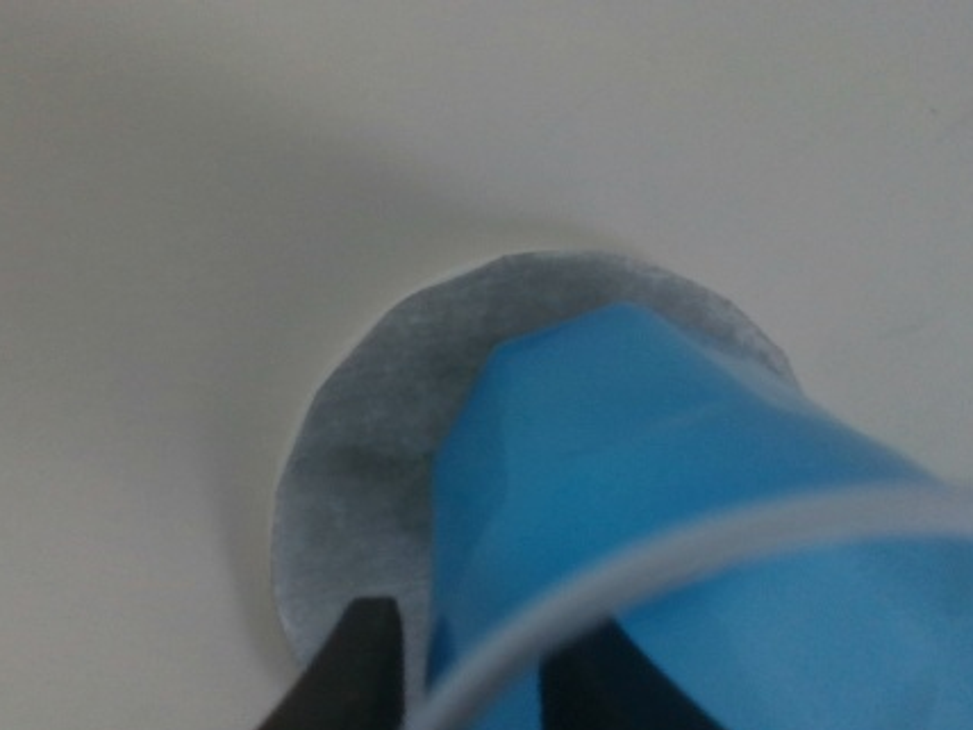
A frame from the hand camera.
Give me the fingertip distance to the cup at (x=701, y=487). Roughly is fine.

6 cm

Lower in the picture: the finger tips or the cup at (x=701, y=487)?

the finger tips

